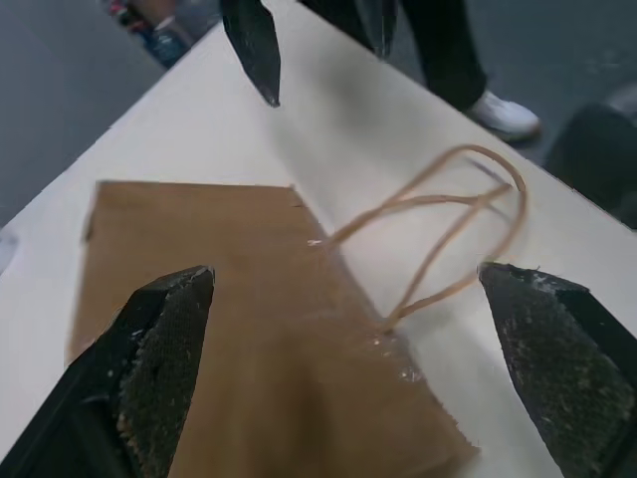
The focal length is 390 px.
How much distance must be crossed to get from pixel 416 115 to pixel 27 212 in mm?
571

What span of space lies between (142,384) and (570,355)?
2.82 inches

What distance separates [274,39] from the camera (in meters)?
0.18

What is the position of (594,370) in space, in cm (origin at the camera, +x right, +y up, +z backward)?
(4.4, -2.0, -6.2)

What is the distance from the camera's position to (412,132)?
23.8 cm

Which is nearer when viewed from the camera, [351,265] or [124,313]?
[124,313]

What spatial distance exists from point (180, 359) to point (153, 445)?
0.055ft

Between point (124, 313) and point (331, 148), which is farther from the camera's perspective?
point (331, 148)

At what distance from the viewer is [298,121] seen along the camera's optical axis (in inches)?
12.04

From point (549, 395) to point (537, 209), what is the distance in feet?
0.45

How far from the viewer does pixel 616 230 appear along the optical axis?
6.58 inches

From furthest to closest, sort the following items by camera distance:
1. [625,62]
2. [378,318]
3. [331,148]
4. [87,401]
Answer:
[625,62] > [331,148] > [378,318] > [87,401]

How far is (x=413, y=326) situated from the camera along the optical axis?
0.18m

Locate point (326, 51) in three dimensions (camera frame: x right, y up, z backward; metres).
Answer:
(0.008, 0.164, -0.334)

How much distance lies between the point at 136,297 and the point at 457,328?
136mm

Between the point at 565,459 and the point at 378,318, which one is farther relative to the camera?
the point at 378,318

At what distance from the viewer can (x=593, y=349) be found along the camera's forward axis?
0.06 meters

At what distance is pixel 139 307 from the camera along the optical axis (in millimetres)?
73

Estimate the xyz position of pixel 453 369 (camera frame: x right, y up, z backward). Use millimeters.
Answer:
(54, -51, -156)

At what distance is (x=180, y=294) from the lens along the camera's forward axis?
8.1 centimetres

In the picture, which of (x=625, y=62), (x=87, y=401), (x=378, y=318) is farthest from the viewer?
(x=625, y=62)

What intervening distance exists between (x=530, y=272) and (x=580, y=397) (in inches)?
1.08

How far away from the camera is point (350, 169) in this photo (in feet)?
0.82
